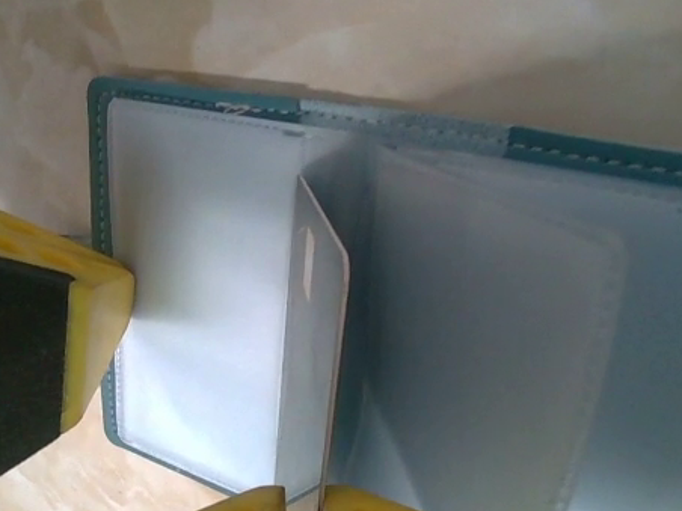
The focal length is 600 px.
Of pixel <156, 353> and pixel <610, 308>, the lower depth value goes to pixel <610, 308>.
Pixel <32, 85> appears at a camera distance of 6 inches.
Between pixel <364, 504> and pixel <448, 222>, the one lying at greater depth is pixel <448, 222>.
